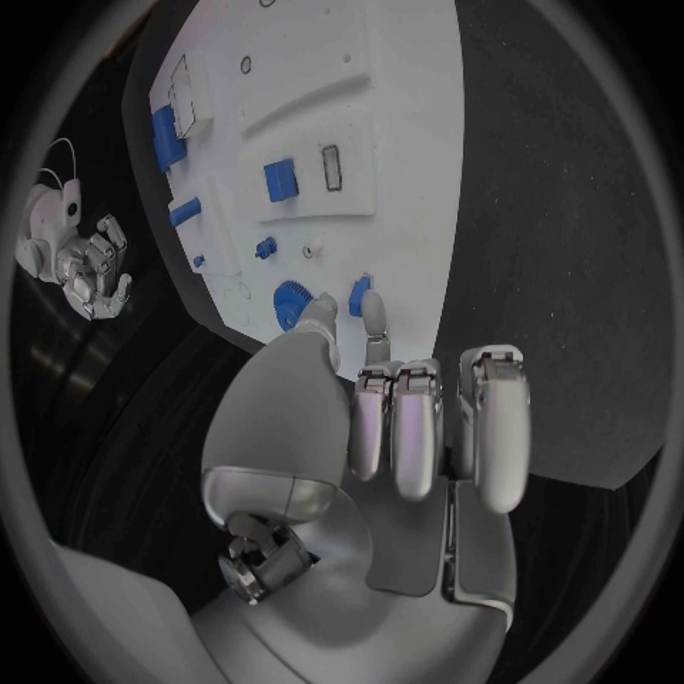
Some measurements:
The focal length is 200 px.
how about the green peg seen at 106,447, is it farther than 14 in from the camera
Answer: I don't see the green peg anywhere in the frame.
Please identify which of the small blue peg seen at 358,289 and point 255,248 is nearest the camera.
Answer: The small blue peg seen at 358,289 is nearer the lens.
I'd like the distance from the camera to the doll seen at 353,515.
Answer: There isn't a doll in this view.
Point 211,231 vs point 349,262, which is nearer the lens?
Answer: Point 349,262 is closer to the camera.
